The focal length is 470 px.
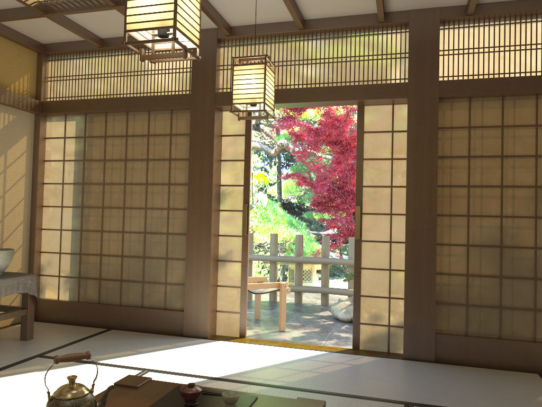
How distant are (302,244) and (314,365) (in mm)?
3445

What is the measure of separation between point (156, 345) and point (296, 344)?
1267 mm

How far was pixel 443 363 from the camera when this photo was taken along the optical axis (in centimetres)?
387

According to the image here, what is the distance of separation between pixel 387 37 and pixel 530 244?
2145 millimetres

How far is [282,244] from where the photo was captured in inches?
417

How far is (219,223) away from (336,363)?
176 centimetres

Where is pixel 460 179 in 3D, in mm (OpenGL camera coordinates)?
(1612, 205, -3987)

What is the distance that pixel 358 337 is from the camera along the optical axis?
427 centimetres

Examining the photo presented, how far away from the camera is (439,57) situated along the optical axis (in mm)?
4072

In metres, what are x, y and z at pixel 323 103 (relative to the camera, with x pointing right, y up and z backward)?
(0.48, 0.92, -4.29)

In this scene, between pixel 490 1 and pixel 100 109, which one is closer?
pixel 490 1

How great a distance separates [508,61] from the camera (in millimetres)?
3919

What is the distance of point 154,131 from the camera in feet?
15.8

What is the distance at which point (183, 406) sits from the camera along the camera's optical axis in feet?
6.54

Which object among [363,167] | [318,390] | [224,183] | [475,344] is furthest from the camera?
[224,183]

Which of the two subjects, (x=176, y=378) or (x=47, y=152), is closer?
(x=176, y=378)

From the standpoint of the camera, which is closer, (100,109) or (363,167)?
(363,167)

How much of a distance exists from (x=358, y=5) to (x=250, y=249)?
4213mm

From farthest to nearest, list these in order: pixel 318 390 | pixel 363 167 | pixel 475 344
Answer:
pixel 363 167, pixel 475 344, pixel 318 390

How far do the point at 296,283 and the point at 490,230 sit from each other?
3.63 meters

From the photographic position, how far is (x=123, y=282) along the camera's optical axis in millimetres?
4839

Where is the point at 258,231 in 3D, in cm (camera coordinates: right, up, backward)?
(-28, -64, -1059)

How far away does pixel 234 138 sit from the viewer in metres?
4.68
